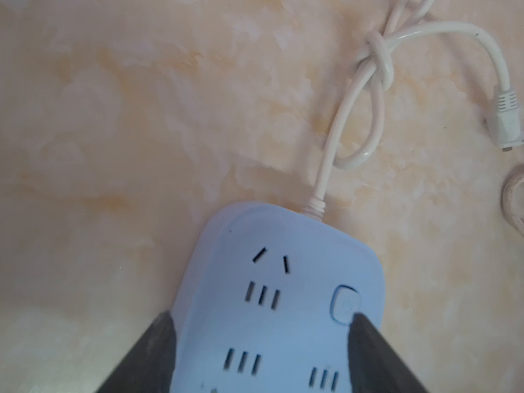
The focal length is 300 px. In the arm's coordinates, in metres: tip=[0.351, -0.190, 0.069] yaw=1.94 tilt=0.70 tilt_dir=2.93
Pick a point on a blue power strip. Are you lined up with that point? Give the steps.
Blue power strip: pixel (288, 264)
Going straight down, the gripper lands at: (231, 300)
Offset right in the image: about 0.026 m
Offset up in the image: about 0.011 m
Image right, in the arm's axes = (cos(yaw), sin(yaw)) = (cos(1.94), sin(1.94)) = (-0.361, 0.933)
Image up, in the arm's axes = (-sin(yaw), cos(yaw)) = (-0.933, -0.361)
Move = offset right * image right + offset up * image up = 0.026 * (-0.361, 0.933) + 0.011 * (-0.933, -0.361) = (-0.020, 0.020) m
New position = tip + move = (0.351, -0.190) + (-0.020, 0.020) = (0.331, -0.170) m
Length of the move = sqrt((-0.020)^2 + 0.020^2) = 0.028 m
Lined up (within 0.02 m)? 0.028 >= 0.02, so no
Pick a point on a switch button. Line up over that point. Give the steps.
Switch button: pixel (346, 302)
Going straight down, the gripper lands at: (231, 300)
Offset right in the image: about 0.056 m
Offset up in the image: about -0.008 m
Image right, in the arm's axes = (cos(yaw), sin(yaw)) = (cos(1.94), sin(1.94)) = (-0.361, 0.933)
Image up, in the arm's axes = (-sin(yaw), cos(yaw)) = (-0.933, -0.361)
Move = offset right * image right + offset up * image up = 0.056 * (-0.361, 0.933) + (-0.008) * (-0.933, -0.361) = (-0.013, 0.055) m
New position = tip + move = (0.351, -0.190) + (-0.013, 0.055) = (0.338, -0.135) m
Length of the move = sqrt((-0.013)^2 + 0.055^2) = 0.057 m
Already lined up (within 0.02 m)? 0.057 >= 0.02, so no
